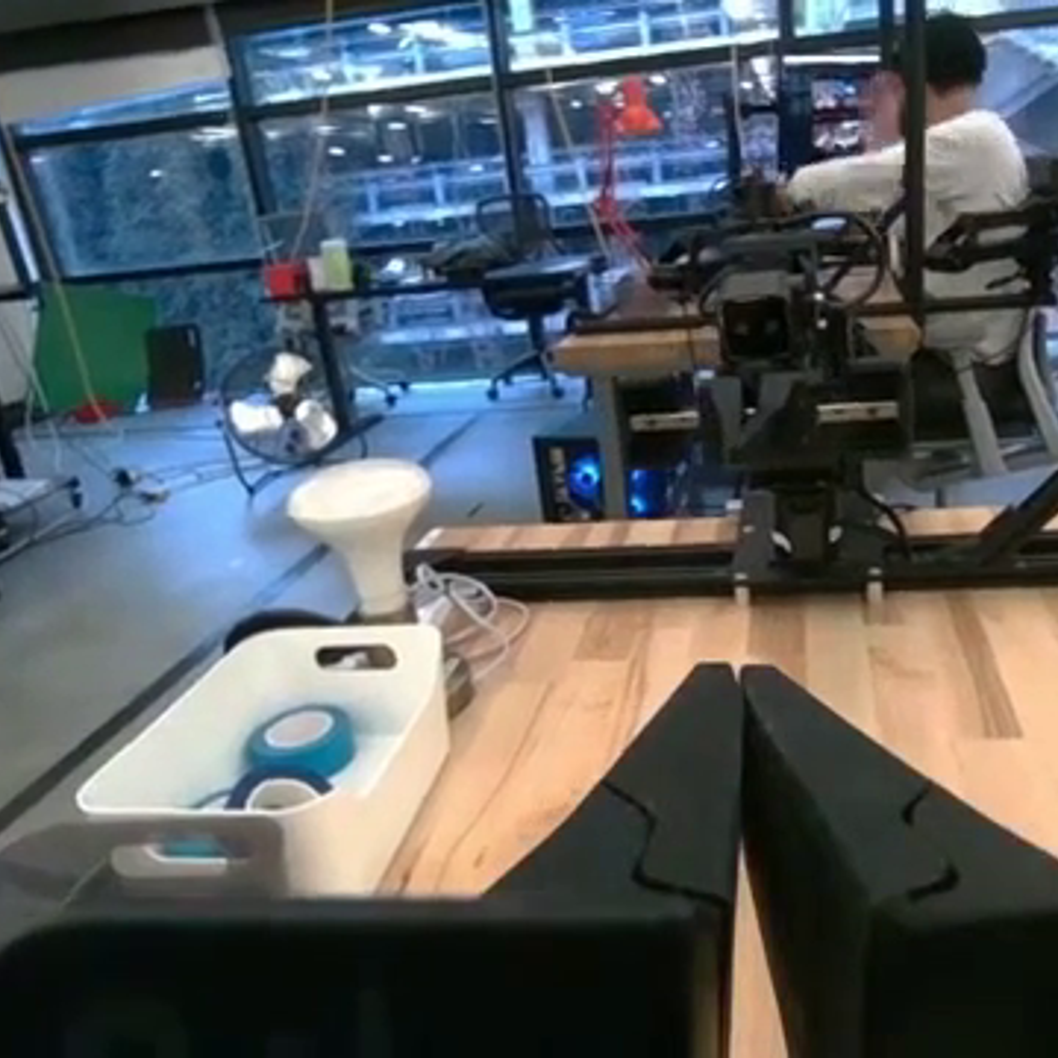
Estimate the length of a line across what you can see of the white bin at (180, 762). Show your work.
Actual size ≈ 15.5 cm
Edges: (182, 693), (426, 787)
Size in the image = √((426 − 182)² + (787 − 693)²) = 261 px
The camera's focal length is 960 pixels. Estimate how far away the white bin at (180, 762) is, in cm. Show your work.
Depth = focal length × actual size ÷ size in the image = 960 × 15.5 ÷ 261 = 57.0 cm
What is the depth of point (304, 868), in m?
0.456
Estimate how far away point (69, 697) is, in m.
2.568
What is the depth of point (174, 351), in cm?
492.9
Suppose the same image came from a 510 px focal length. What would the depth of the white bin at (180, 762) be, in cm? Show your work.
Depth = focal length × actual size ÷ size in the image = 510 × 15.5 ÷ 261 = 30.3 cm
